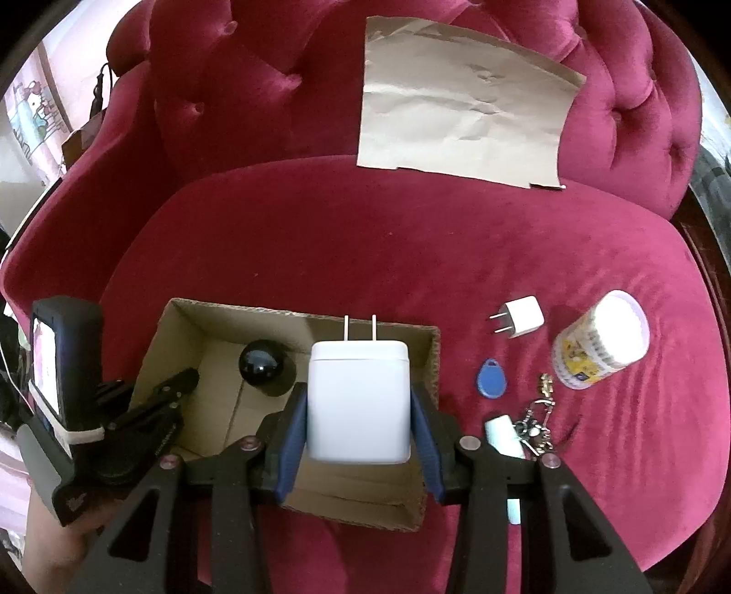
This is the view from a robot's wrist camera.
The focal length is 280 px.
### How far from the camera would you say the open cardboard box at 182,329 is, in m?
0.209 metres

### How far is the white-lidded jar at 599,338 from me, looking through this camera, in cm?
14.3 centimetres

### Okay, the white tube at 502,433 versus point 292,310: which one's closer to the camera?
the white tube at 502,433

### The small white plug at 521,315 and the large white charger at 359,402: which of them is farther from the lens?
the small white plug

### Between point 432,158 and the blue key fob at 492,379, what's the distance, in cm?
29.4 centimetres

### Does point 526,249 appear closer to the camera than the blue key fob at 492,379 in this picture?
no

